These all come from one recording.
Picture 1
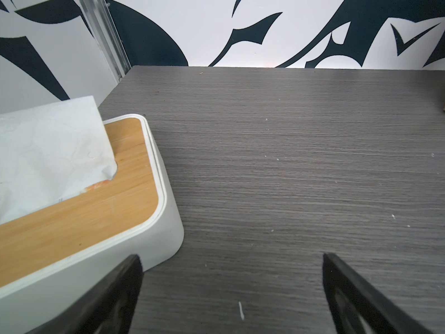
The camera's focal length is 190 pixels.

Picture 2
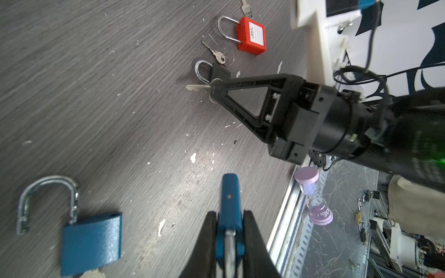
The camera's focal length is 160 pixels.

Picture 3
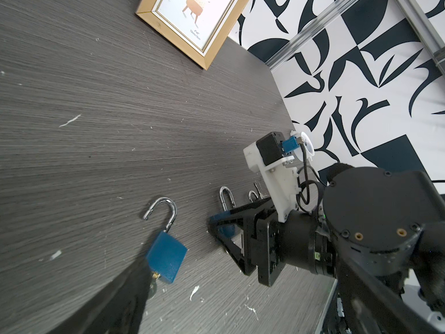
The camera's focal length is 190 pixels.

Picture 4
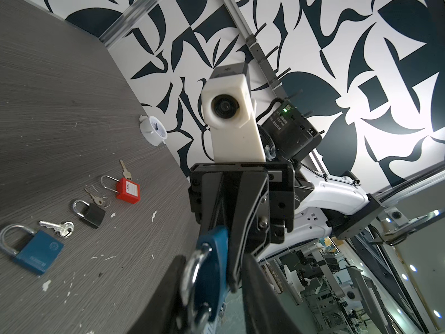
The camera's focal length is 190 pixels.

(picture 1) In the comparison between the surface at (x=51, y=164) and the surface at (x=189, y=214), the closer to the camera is the surface at (x=51, y=164).
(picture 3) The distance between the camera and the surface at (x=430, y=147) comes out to 20 inches.
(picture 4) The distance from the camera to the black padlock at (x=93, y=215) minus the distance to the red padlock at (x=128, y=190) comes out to -3 inches.
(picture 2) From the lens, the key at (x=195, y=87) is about 7 inches away.
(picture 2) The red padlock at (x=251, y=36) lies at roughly 9 inches from the camera.
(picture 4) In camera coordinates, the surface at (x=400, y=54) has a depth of 25 inches.
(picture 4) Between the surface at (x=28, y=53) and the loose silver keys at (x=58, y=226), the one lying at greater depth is the surface at (x=28, y=53).
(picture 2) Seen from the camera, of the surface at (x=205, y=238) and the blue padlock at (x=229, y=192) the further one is the blue padlock at (x=229, y=192).
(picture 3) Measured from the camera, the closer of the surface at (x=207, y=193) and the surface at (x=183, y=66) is the surface at (x=207, y=193).
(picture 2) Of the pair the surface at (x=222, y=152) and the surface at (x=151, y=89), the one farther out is the surface at (x=222, y=152).
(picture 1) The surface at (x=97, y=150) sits 6 inches from the camera.
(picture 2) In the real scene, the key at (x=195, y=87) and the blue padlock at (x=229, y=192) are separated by 5 inches, point to point.
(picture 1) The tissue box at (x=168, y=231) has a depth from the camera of 5 inches.
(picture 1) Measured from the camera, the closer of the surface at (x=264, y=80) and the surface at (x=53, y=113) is the surface at (x=53, y=113).
